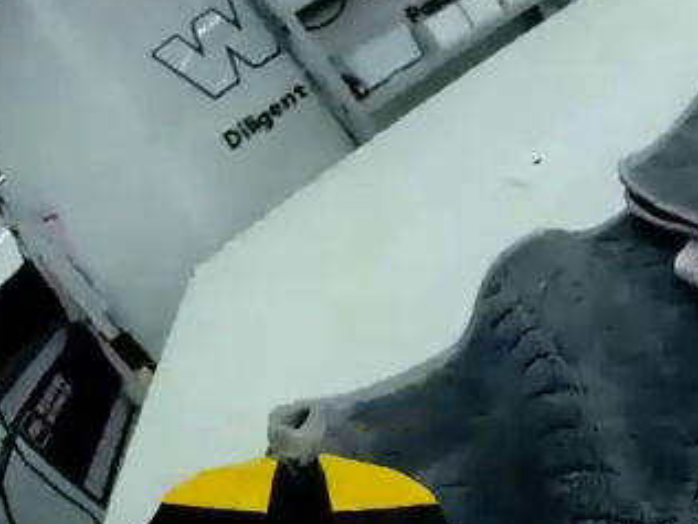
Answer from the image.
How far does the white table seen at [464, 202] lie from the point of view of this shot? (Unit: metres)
Roughly 0.430 metres from the viewpoint.
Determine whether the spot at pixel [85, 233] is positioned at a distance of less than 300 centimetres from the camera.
yep
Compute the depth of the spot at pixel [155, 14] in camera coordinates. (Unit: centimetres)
Its depth is about 219.7 centimetres.
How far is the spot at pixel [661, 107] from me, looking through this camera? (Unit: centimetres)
Close to 32.7 centimetres.
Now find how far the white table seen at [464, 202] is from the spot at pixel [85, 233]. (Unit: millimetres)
Somewhere around 2431 millimetres.
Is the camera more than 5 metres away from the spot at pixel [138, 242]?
nope
